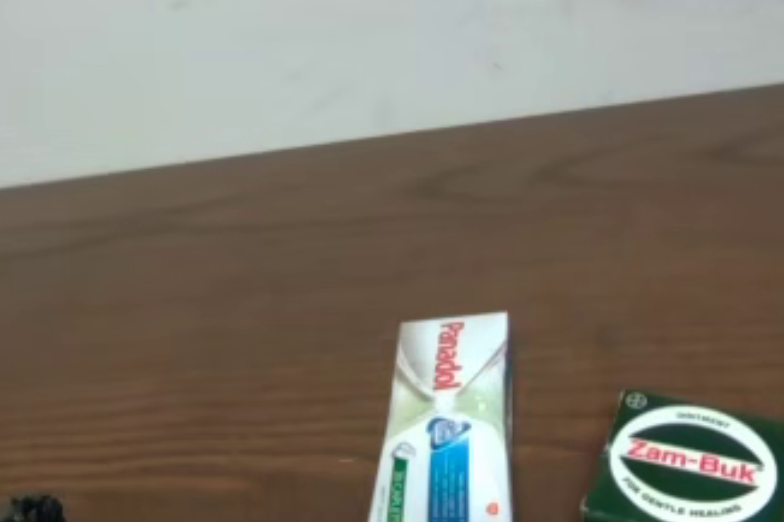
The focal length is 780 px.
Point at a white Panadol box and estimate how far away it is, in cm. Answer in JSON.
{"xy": [441, 518], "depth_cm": 26.8}
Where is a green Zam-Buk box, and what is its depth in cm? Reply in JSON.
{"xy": [691, 484], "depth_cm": 26.4}
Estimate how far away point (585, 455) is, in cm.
31.4
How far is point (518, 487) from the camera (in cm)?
30.6
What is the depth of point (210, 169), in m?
0.613
